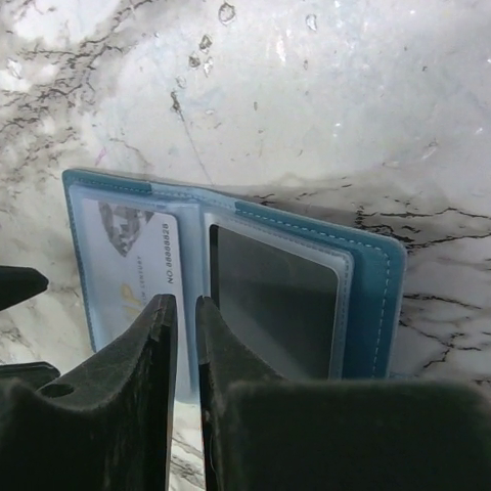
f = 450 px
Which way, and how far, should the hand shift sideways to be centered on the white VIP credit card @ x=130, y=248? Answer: It comes to 0.023 m to the left.
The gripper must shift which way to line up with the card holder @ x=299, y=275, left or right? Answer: The answer is right.
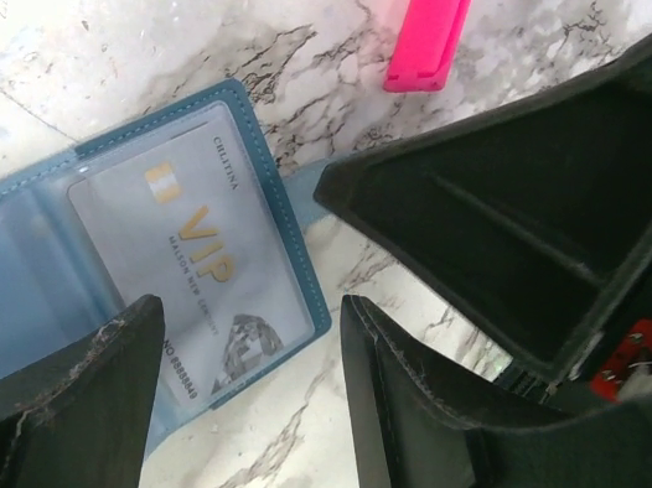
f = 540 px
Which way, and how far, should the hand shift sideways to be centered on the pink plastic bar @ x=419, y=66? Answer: It comes to 0.060 m to the right.
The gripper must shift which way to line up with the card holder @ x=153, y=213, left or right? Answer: The answer is left.
